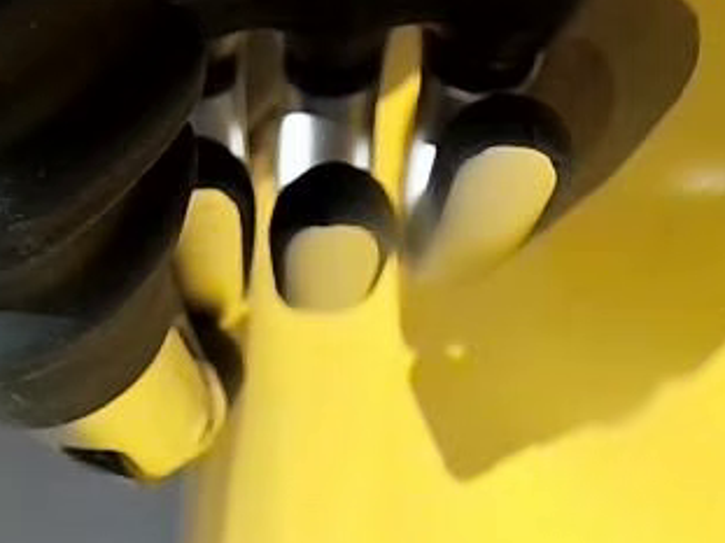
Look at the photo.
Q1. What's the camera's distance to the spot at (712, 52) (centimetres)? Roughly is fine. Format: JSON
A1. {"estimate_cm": 10}

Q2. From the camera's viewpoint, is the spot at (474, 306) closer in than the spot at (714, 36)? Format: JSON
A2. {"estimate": false}

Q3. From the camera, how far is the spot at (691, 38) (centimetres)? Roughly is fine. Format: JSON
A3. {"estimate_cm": 10}

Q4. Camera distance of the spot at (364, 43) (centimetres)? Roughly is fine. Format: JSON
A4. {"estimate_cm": 11}

